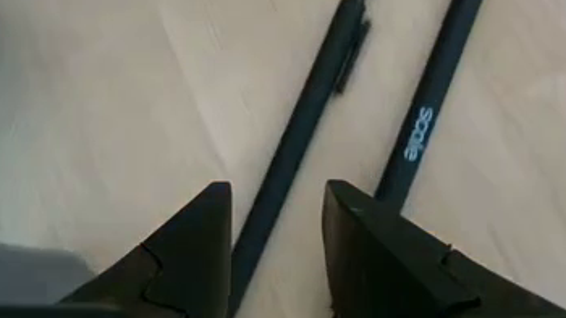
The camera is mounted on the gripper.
Q: Quick one: point (340, 247) nearer the lens than point (97, 297)?
[A] Yes [B] No
A: B
Q: How far is point (529, 155) from where the picture was taken?
[A] 175.4 centimetres [B] 38.8 centimetres [C] 18.3 centimetres [D] 82.5 centimetres
A: C
Q: Let me know the depth of point (54, 283).
[A] 16.8 centimetres [B] 29.5 centimetres
A: A
Q: what is distance of point (477, 12) to the camera
[A] 19.0 centimetres [B] 36.9 centimetres
A: A
